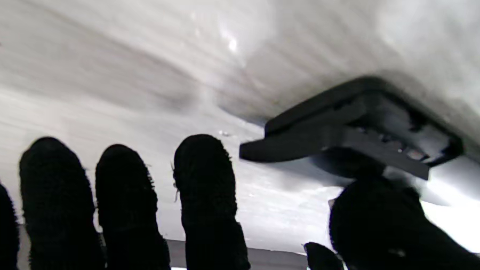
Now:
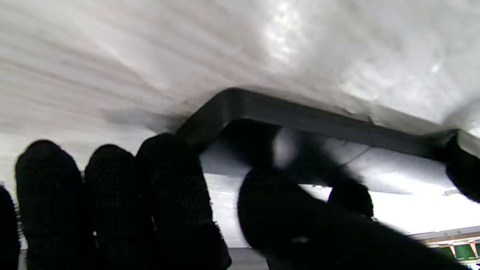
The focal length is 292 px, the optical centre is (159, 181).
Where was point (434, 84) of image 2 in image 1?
out of view
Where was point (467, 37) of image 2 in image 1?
out of view
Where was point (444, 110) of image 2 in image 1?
out of view
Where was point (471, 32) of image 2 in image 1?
out of view
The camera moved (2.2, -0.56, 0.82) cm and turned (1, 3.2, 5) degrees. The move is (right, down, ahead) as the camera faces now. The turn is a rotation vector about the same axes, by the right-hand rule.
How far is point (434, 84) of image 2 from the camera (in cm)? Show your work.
In image 1: out of view, so can't triangulate
Depth: about 8.3 cm
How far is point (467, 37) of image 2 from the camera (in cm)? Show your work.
In image 1: out of view, so can't triangulate
Depth: about 6.5 cm
